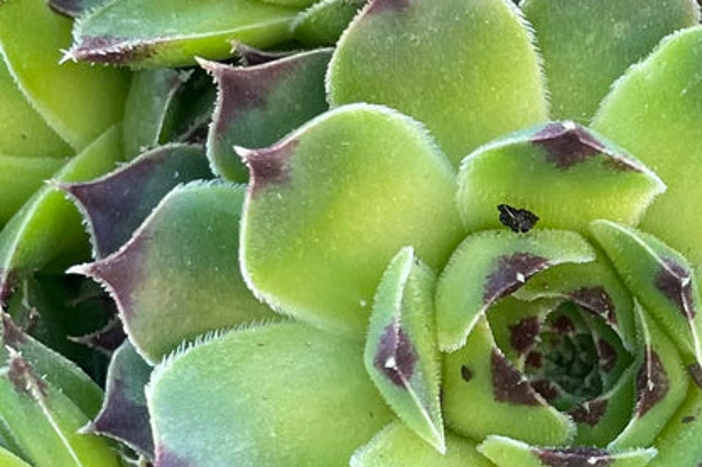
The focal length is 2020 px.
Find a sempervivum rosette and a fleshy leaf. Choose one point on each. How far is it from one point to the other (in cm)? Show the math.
Sempervivum rosette: at (557, 370), depth ~ 19.7 cm
Fleshy leaf: at (255, 440), depth ~ 18.1 cm
Gap in the image plane ~ 2.8 cm
Depth gap = 19.7 - 18.1 = 1.6 cm
Distance = sqrt(gap in the image plane**2 + depth gap**2) = sqrt(2.8**2 + 1.6**2) = 3.2 cm
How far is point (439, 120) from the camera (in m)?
0.186
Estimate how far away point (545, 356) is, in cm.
19.7
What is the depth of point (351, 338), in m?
0.187
